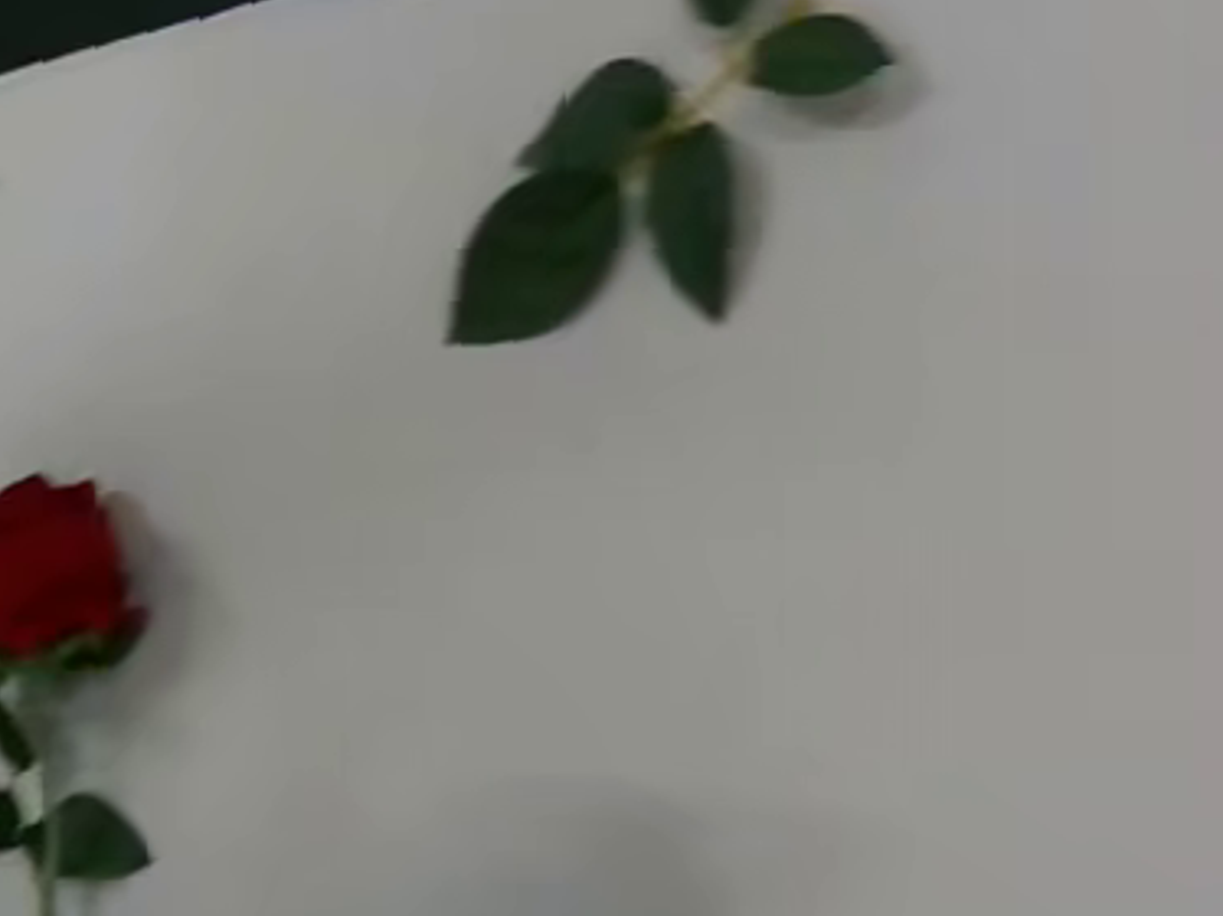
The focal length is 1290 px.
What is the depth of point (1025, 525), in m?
0.321
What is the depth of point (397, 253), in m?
0.438
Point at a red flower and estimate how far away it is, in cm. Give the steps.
Pixel: (37, 567)
Endpoints: (4, 654), (7, 487)
Size in the image = sqrt((7 - 4)^2 + (654 - 487)^2) = 167 px
Physical size ≈ 5.8 cm
Depth = focal length * physical size / size in the image = 1290 * 5.8 / 167 = 44.8 cm
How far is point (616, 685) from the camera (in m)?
0.375
